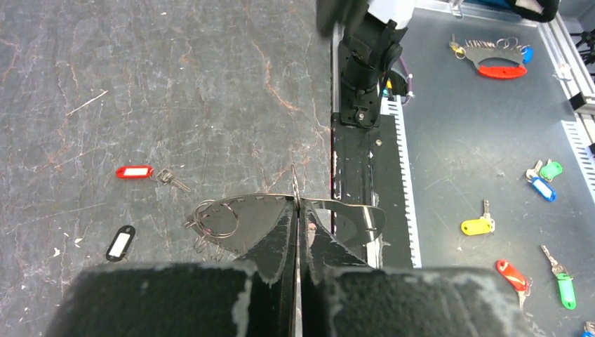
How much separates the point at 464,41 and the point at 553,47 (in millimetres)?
234

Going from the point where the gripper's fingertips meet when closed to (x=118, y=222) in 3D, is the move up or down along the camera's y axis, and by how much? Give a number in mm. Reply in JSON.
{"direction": "down", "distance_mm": 52}

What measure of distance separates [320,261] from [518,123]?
65.9 centimetres

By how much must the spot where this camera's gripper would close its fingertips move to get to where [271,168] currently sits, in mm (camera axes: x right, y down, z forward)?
(-46, -19, 317)

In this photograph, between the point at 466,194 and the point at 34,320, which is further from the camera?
the point at 466,194

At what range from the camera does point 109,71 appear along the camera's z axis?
502 millimetres

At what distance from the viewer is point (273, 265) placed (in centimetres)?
7.6

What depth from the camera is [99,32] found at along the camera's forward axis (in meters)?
0.53

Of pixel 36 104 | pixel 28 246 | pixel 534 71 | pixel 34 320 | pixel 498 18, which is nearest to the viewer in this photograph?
pixel 34 320

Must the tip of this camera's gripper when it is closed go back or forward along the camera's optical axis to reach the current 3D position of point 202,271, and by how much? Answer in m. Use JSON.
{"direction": "back", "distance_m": 0.115}

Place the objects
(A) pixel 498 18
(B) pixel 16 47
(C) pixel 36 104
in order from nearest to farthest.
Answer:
(C) pixel 36 104, (B) pixel 16 47, (A) pixel 498 18

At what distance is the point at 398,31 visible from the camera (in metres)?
0.43

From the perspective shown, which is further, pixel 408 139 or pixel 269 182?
pixel 408 139

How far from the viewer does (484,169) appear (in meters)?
0.52

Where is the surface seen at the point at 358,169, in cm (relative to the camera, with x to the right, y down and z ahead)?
(8.9, 0.0, 48.6)

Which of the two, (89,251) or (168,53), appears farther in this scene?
(168,53)

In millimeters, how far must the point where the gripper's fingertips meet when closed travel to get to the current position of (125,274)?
117

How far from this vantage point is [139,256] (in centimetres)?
38.6

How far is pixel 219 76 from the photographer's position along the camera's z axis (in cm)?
53.0

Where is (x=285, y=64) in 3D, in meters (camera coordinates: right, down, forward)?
(-0.030, -0.195, 0.563)

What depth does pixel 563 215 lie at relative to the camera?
0.50 m

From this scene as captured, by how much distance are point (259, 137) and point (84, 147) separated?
255 mm

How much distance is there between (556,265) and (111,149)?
2.266 ft

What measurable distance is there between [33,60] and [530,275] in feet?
2.79

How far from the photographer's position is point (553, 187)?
525 millimetres

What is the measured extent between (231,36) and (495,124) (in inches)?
20.82

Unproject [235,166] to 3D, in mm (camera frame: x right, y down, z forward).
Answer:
(-101, -5, 460)
